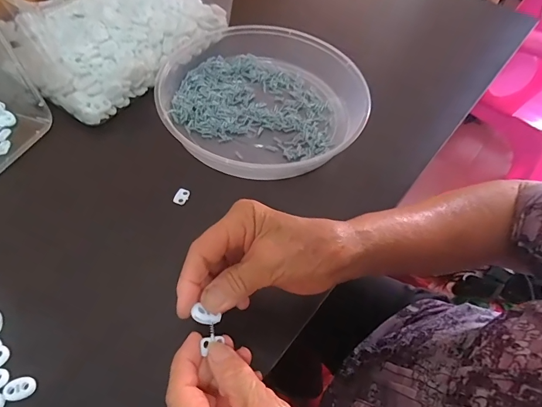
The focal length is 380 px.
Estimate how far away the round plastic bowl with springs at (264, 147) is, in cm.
44.4
